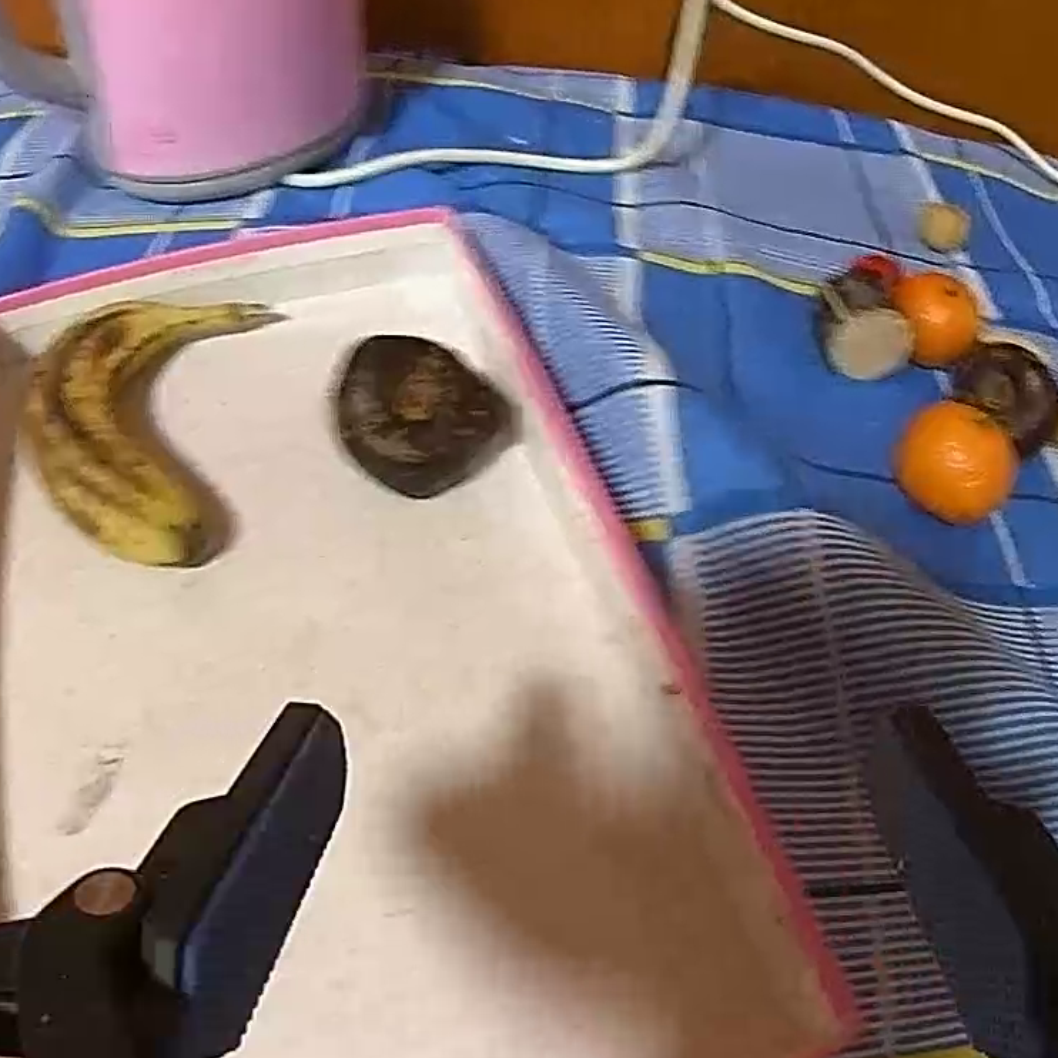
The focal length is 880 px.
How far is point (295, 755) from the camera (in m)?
0.10
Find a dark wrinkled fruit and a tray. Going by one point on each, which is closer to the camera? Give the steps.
Dark wrinkled fruit: pixel (417, 421), depth ≈ 23.9 cm
Tray: pixel (552, 948), depth ≈ 16.8 cm
Compare the depths: 16.8 < 23.9
Closer to the camera: tray
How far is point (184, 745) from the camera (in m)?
0.19
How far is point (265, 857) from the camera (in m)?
0.08
